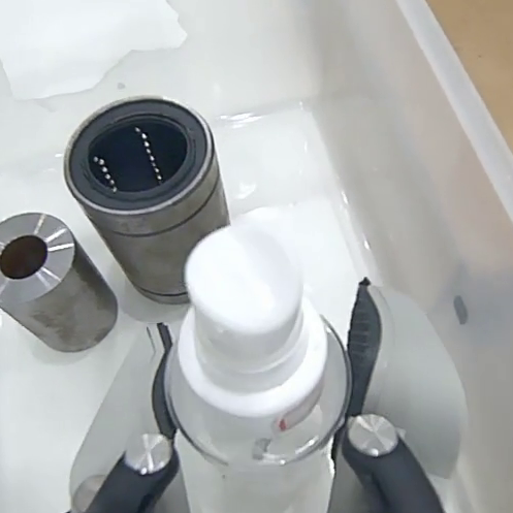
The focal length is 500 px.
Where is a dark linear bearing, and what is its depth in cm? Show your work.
Location: (148, 193)
Endpoints: (99, 233), (215, 155)
Size in pixels = sqrt((215 - 99)^2 + (233 - 155)^2) = 140 px
Actual size: about 4.7 cm
Depth = focal length * actual size / size in pixels = 500 * 4.7 / 140 = 16.8 cm
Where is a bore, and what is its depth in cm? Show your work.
Location: (41, 282)
Endpoints: (17, 321), (77, 244)
Size in pixels = sqrt((77 - 17)^2 + (321 - 244)^2) = 98 px
Actual size: about 3.5 cm
Depth = focal length * actual size / size in pixels = 500 * 3.5 / 98 = 17.9 cm
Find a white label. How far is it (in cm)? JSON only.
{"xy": [76, 26], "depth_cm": 19.5}
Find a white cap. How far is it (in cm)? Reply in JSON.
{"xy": [244, 277], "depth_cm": 7.6}
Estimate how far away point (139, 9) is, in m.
0.195
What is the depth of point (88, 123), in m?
0.169
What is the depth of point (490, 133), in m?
0.128
